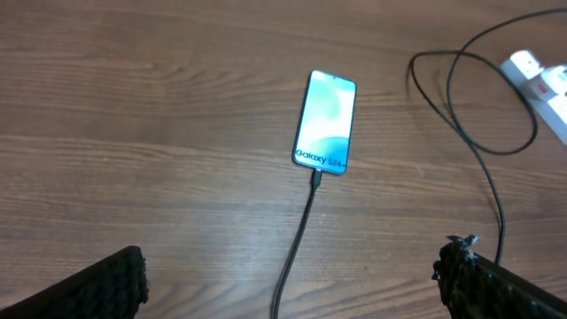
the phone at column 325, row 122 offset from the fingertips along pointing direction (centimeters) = 32
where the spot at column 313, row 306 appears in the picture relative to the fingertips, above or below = below
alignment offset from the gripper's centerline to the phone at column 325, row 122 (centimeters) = right by 6 / down by 6
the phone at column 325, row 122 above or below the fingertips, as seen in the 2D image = above
